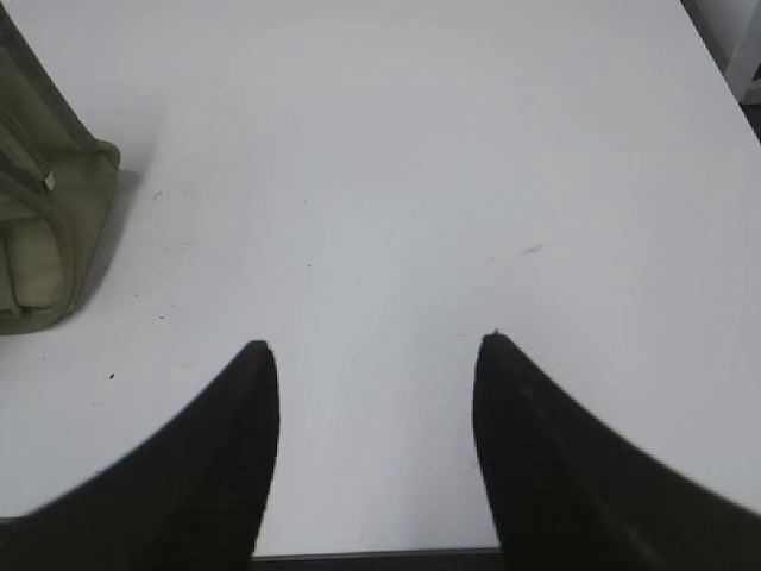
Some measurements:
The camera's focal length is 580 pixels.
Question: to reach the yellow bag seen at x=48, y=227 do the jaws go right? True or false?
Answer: false

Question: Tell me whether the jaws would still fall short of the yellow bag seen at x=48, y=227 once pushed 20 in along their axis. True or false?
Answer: false

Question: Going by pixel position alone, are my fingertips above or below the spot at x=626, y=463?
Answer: above

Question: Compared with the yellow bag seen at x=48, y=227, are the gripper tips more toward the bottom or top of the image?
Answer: bottom

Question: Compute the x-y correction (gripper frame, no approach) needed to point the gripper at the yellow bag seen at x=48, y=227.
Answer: left: 8.3 in / down: 2.6 in

